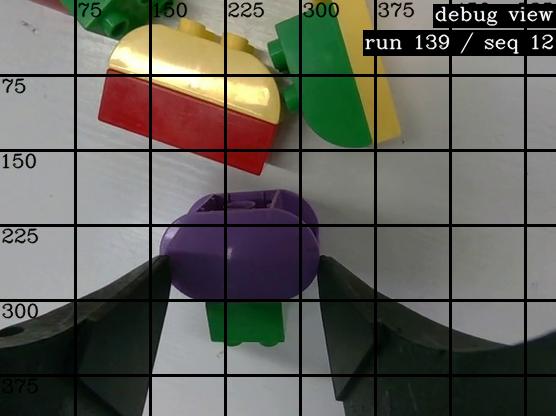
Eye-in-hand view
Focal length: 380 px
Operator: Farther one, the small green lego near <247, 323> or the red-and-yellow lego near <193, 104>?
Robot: the small green lego
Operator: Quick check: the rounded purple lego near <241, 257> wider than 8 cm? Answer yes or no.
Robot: no
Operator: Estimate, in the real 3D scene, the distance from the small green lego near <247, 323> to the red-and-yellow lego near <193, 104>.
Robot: 8.8 cm
